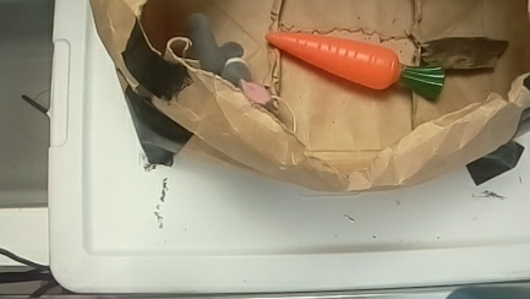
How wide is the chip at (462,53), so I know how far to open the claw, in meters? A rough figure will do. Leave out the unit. 0.02
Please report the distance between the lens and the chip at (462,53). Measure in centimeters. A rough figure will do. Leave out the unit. 27
